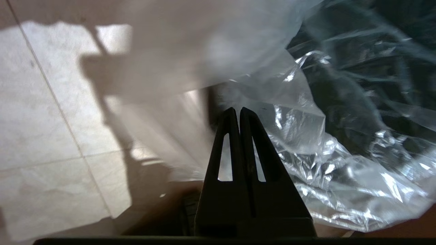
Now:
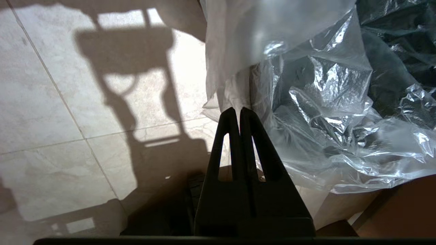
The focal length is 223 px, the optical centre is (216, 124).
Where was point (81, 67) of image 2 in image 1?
[84, 88]
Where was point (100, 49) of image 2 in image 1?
[104, 72]
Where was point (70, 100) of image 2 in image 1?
[71, 119]
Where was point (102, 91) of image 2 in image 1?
[102, 111]
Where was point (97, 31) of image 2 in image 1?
[103, 56]
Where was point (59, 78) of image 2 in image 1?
[62, 99]
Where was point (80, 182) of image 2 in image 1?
[75, 200]
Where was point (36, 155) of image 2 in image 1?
[32, 173]
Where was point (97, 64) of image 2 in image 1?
[100, 85]
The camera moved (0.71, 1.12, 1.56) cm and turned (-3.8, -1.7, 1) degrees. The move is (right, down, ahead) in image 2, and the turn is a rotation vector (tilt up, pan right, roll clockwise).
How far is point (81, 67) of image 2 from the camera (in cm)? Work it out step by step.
In image 1: (84, 88)
Lens distortion: small
Corrected for the turn = (84, 88) rotated by (3.8, 1.7, -1) degrees = (90, 76)
Disparity in x = 90 - 81 = 9 px, too small to triangulate
Depth by eye ≈ 36.0 cm
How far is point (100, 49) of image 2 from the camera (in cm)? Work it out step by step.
In image 1: (104, 72)
Lens distortion: small
Corrected for the turn = (104, 72) rotated by (3.8, 1.7, -1) degrees = (109, 59)
Disparity in y = 59 - 49 = 10 px
Pixels from centre = 59 - 124 = -65 px
Depth = (focal length * move down - pixels from centre * move ahead) / disparity = (223 * 1.12 - (-65) * 1.56) / 10 = (249.76 - (-101.4)) / 10 = 351.16 / 10 = 35.1 cm
